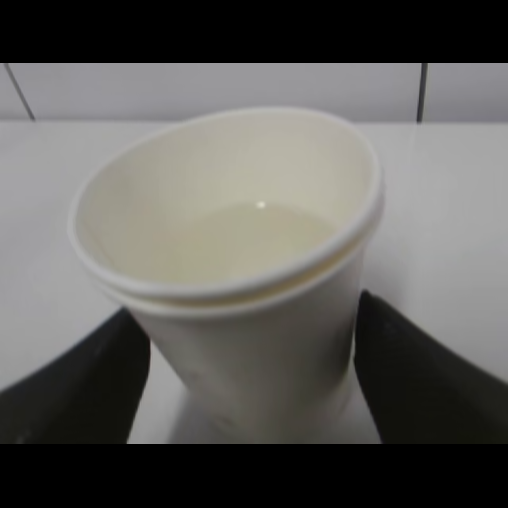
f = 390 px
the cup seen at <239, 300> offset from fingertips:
Left by 0 cm, then up by 3 cm, then back by 4 cm
